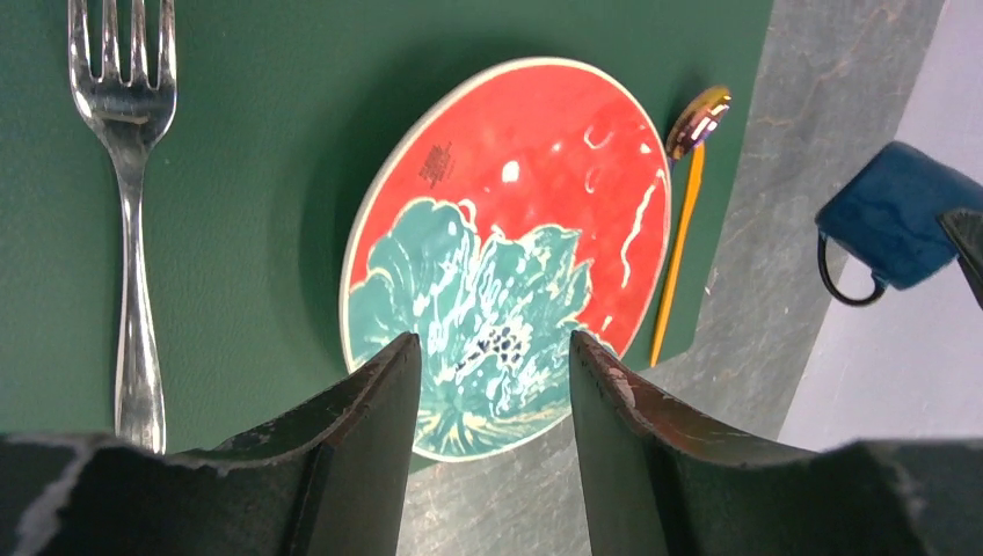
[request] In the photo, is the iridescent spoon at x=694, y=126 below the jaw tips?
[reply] no
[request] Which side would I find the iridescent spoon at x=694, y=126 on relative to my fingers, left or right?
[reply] right
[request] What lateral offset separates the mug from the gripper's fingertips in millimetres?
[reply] 285 right
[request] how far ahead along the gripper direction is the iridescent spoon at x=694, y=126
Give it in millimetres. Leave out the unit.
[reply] 199
